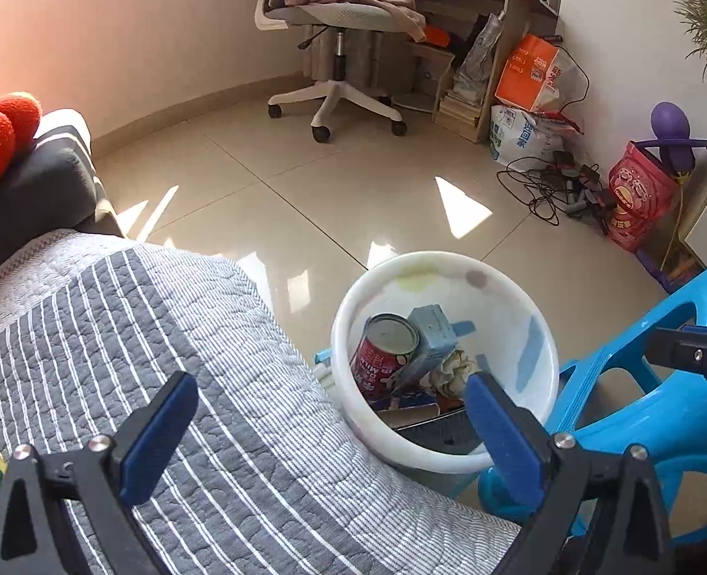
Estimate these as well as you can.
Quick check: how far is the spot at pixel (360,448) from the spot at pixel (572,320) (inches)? About 27.2 inches.
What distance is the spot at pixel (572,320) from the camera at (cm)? About 65.1 centimeters.
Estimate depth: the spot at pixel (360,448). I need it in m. About 0.222 meters.
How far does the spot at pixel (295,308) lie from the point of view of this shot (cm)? About 60.9 centimeters.
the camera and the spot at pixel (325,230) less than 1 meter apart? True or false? True.
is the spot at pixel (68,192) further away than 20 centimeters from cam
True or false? True.
